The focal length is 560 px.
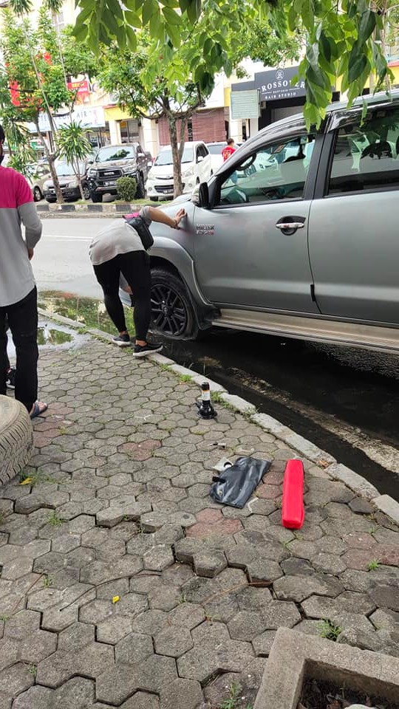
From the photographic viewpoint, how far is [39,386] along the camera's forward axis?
4.73m

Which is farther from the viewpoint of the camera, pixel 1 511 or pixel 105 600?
pixel 1 511

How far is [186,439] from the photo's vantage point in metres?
3.67

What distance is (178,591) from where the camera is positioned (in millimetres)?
2396

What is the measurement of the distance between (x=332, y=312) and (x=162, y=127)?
30.5 metres

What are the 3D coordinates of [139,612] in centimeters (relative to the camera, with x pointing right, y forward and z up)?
(-25, 230, -106)

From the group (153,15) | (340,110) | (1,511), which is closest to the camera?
(153,15)

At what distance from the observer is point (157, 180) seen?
62.1 ft

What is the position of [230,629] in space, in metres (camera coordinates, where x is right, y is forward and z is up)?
(0.12, 2.19, -1.08)

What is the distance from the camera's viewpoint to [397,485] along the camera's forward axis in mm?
3248

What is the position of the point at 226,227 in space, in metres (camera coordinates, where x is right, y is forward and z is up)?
(0.23, 4.71, 1.07)

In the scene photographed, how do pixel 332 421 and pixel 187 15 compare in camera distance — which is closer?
pixel 187 15

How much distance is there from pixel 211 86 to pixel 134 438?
2266mm

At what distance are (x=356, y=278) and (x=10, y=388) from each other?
284cm

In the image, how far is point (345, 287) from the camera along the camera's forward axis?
159 inches

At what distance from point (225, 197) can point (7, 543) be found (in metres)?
3.32

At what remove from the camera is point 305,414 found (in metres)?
4.18

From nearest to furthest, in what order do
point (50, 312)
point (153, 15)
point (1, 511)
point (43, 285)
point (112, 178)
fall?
point (153, 15) < point (1, 511) < point (50, 312) < point (43, 285) < point (112, 178)

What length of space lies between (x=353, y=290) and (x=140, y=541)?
7.68ft

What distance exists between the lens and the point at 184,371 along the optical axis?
479 centimetres

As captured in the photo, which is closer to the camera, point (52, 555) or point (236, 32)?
point (52, 555)

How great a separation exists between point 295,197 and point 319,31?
2.02 meters

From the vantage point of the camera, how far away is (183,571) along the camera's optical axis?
252 centimetres
